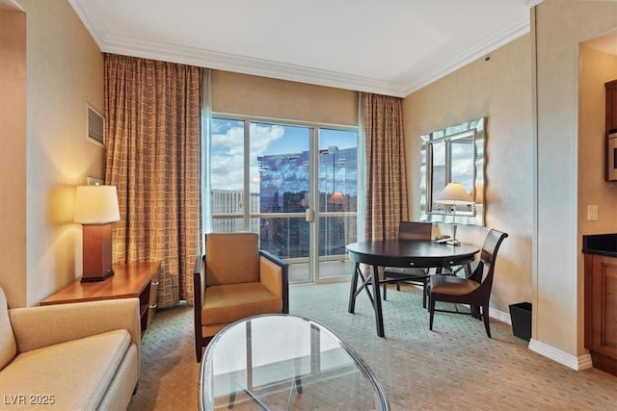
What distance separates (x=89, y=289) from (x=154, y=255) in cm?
110

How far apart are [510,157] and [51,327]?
12.7ft

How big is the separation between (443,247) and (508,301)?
0.86 metres

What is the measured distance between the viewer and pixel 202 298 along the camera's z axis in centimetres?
225

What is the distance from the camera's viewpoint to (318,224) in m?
4.45

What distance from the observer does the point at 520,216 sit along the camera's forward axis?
9.54 ft

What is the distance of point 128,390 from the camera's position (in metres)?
1.64

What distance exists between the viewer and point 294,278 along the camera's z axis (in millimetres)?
4395

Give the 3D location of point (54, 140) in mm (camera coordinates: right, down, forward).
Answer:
(-1840, -475, 2166)

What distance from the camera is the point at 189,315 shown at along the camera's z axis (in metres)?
3.25

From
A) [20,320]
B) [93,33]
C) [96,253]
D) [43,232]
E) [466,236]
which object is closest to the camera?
[20,320]

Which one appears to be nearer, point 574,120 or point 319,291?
point 574,120

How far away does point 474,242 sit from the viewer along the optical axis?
3.42 meters

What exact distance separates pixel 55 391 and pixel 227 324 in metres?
1.06

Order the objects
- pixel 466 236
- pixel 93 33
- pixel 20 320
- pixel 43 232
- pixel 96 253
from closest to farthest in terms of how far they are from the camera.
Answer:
1. pixel 20 320
2. pixel 43 232
3. pixel 96 253
4. pixel 93 33
5. pixel 466 236

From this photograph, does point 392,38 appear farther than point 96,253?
Yes

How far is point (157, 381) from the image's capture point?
2.06m

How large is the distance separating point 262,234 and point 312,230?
2.45ft

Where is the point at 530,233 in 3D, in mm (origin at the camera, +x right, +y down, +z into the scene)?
(2086, 262, 2807)

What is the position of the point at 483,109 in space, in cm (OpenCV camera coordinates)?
(193, -106, 330)

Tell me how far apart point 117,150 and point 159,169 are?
442mm

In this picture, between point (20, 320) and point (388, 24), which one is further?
point (388, 24)

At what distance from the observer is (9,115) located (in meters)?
1.80
